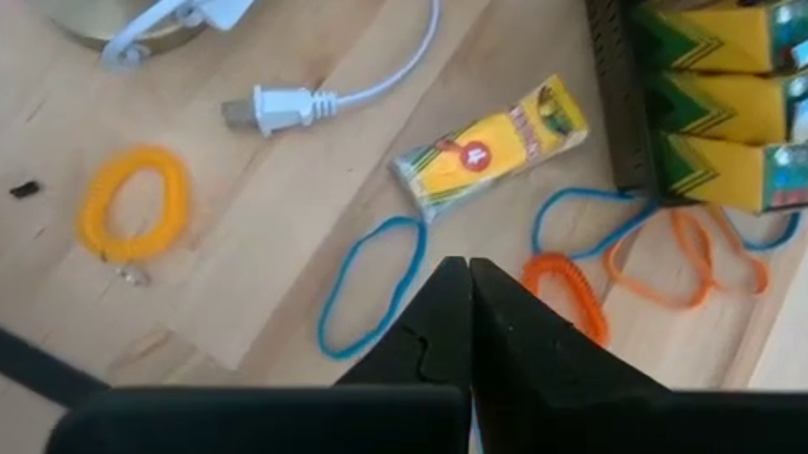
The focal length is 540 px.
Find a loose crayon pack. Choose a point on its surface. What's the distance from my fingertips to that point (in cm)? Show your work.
Where the fingertips would meet: pixel (475, 278), depth ≈ 10.9 cm
Loose crayon pack: pixel (492, 152), depth ≈ 26.2 cm
Forward = object depth - fingertip depth = 26.2 - 10.9 = 15.3 cm
Right of the fingertips ≈ 2.3 cm
Down from the fingertips ≈ -3.5 cm
Total distance = sqrt(forward^2 + right^2 + down^2) = sqrt(15.3^2 + 2.3^2 + (-3.5)^2) = 15.9 cm
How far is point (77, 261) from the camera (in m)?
0.243
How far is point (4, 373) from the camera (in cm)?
22.9
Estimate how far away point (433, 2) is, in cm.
29.2
